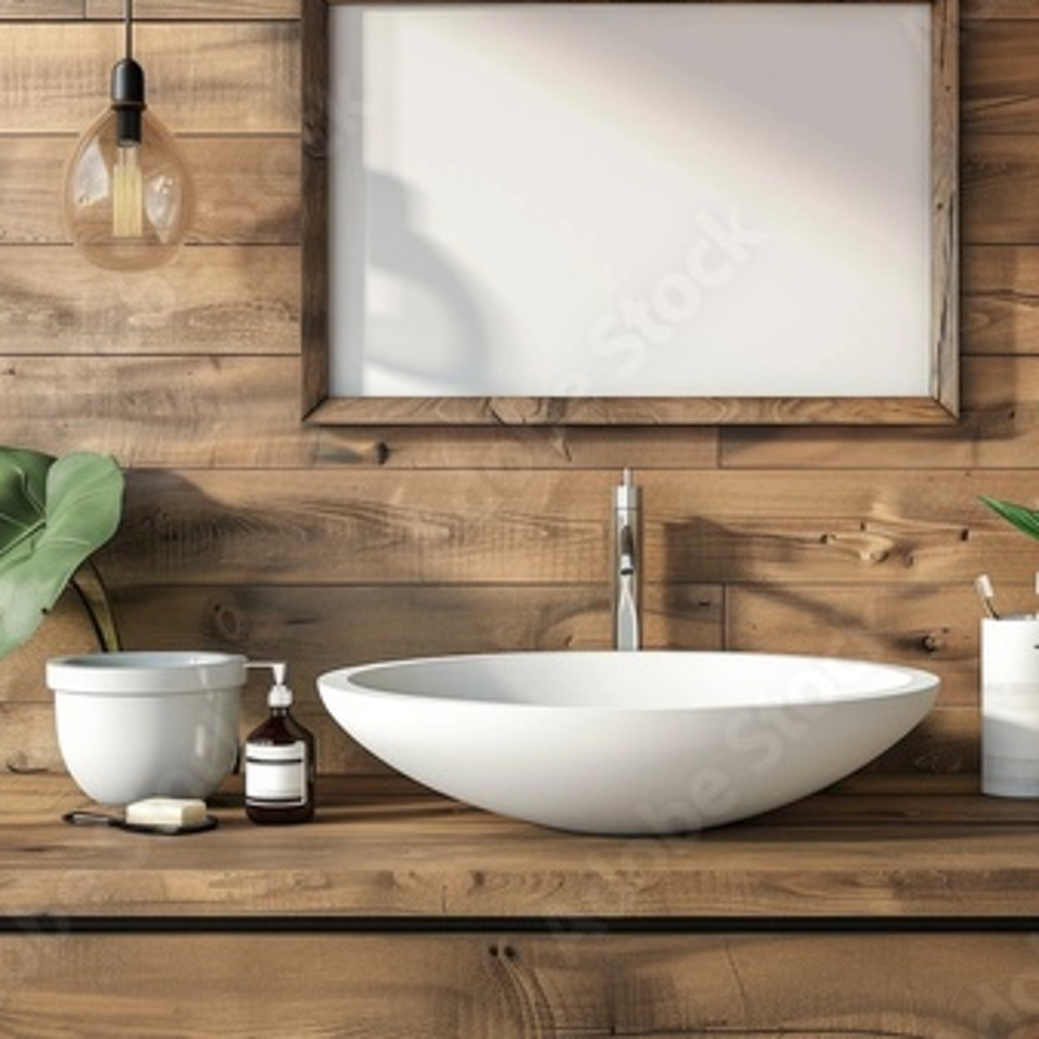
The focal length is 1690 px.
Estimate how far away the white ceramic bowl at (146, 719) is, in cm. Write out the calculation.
Edges: (54, 728), (240, 728)
Actual size across the line of sight ≈ 16.3 cm
Size in the image = 240 − 54 = 186 px
Depth = focal length × actual size / size in the image = 1690 × 16.3 / 186 = 148.1 cm
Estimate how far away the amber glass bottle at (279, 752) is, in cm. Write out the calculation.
Edges: (279, 661), (278, 823)
Actual size across the line of sight ≈ 13.8 cm
Size in the image = √((279 − 278)² + (823 − 661)²) = 162 px
Depth = focal length × actual size / size in the image = 1690 × 13.8 / 162 = 144.0 cm
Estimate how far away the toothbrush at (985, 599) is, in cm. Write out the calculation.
Edges: (980, 574), (993, 620)
Actual size across the line of sight ≈ 4.6 cm
Size in the image = √((993 − 980)² + (620 − 574)²) = 48 px
Depth = focal length × actual size / size in the image = 1690 × 4.6 / 48 = 162.0 cm
